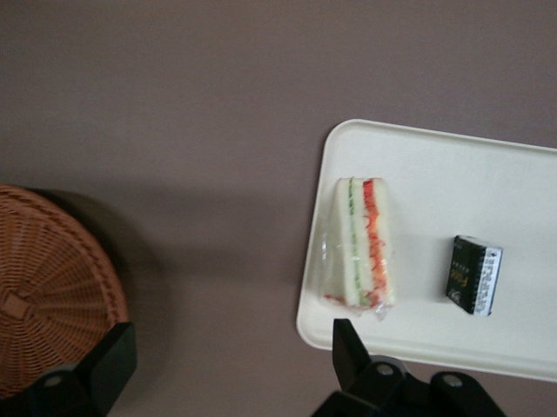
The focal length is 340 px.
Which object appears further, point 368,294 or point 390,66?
point 390,66

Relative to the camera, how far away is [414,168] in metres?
0.375

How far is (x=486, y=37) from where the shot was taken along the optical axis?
35.7 centimetres

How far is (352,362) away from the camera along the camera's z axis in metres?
0.116

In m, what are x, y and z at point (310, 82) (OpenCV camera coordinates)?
(0.032, -0.143, 0.367)

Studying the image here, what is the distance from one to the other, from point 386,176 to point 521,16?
21.5cm

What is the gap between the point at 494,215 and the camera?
0.379 meters

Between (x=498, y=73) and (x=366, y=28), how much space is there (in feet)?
0.491

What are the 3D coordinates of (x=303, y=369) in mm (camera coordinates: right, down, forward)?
(27, 191, 410)

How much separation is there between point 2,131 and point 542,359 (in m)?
0.681

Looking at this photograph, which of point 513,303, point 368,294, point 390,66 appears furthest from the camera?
point 513,303

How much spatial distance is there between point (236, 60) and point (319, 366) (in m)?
0.368

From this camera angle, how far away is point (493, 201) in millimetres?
378

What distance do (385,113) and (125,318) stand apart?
0.354 meters

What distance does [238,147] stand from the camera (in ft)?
1.238

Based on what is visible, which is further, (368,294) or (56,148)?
(56,148)

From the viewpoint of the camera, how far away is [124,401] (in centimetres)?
42.1

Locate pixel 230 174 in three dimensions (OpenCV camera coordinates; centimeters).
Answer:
(-5.7, -4.4, 38.2)

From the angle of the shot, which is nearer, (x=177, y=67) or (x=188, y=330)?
(x=177, y=67)

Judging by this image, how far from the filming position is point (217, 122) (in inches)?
14.74

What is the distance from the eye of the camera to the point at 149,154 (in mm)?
380

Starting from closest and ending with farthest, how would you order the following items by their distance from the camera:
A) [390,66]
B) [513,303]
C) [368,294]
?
1. [368,294]
2. [390,66]
3. [513,303]

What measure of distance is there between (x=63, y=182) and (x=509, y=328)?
54.8cm
